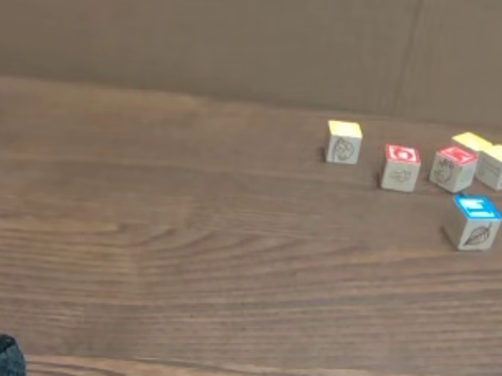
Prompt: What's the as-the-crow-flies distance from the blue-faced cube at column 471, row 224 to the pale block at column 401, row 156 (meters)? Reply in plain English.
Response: Straight-line distance, the blue-faced cube at column 471, row 224 to the pale block at column 401, row 156: 0.097 m.

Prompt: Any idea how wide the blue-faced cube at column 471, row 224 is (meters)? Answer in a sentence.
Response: The width across the blue-faced cube at column 471, row 224 works out to 0.042 m.

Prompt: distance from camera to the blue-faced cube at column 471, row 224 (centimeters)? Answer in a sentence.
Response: Along the camera's viewing axis, the blue-faced cube at column 471, row 224 is 40.8 cm out.

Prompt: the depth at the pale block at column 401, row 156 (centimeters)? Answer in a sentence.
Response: The range from the camera to the pale block at column 401, row 156 is 47.7 cm.

